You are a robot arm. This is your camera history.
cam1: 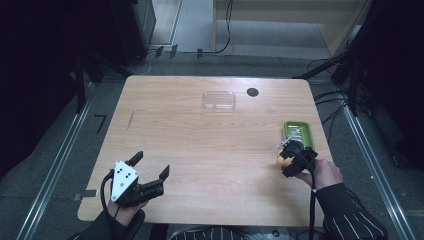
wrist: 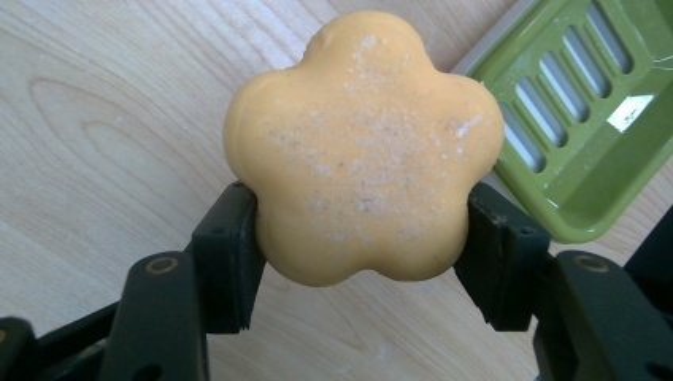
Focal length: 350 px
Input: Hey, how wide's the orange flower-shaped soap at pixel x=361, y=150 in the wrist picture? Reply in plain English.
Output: The real width of the orange flower-shaped soap at pixel x=361, y=150 in the wrist picture is roughly 2.5 inches.
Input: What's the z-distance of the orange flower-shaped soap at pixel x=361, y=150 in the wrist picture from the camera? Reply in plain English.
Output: From the lens, the orange flower-shaped soap at pixel x=361, y=150 in the wrist picture is about 2.9 inches away.
